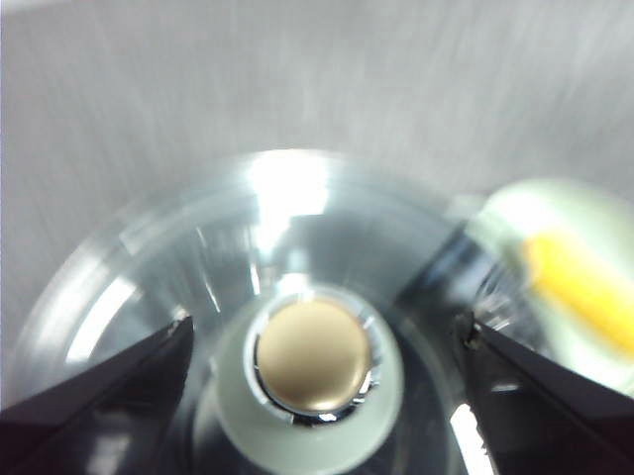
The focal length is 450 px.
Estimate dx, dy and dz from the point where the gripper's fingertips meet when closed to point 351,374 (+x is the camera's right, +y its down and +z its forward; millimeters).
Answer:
(10, 21, 26)

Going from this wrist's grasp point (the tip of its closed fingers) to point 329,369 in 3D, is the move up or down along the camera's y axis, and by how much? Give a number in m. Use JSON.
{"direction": "down", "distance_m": 0.020}

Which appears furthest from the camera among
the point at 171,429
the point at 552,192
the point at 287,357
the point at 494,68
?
the point at 494,68

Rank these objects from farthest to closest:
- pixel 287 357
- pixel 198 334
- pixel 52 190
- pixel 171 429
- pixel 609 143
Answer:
pixel 609 143 > pixel 52 190 > pixel 198 334 > pixel 171 429 > pixel 287 357

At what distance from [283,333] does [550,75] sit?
583mm

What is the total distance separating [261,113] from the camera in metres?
0.505

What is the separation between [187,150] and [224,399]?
0.344 m

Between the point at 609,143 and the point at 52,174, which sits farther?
the point at 609,143

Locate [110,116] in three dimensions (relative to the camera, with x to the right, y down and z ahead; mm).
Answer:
(-228, -130, 481)

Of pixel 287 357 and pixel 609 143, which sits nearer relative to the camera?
pixel 287 357

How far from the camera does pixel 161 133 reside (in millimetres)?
475

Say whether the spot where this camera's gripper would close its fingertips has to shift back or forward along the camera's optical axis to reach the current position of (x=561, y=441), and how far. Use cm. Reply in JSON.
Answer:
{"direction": "back", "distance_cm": 4.7}

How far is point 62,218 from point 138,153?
3.75 inches

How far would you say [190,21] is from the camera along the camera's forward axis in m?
0.579

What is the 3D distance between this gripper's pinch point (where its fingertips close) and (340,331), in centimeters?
3.6

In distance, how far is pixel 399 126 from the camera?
0.516 meters

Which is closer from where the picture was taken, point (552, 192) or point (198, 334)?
point (198, 334)

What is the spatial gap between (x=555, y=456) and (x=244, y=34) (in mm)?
593

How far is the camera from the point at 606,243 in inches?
17.51

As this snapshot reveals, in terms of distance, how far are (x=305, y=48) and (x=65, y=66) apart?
0.920ft

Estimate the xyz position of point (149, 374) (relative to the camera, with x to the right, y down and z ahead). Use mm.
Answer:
(-40, 31, 104)

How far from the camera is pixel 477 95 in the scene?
557 mm

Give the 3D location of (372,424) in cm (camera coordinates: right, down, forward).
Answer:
(1.9, 7.1, 17.3)

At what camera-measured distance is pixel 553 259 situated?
41.9 centimetres

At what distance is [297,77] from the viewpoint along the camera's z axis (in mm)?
543

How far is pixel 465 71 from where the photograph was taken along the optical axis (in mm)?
581

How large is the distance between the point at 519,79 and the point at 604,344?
1.164 ft
